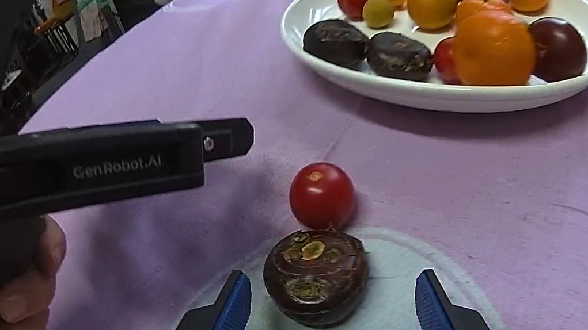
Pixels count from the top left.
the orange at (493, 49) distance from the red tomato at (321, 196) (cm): 10.6
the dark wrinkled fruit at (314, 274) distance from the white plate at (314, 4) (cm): 24.7
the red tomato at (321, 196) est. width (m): 0.028
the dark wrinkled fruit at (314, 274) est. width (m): 0.040
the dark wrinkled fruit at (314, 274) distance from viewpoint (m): 0.128
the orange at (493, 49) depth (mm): 146
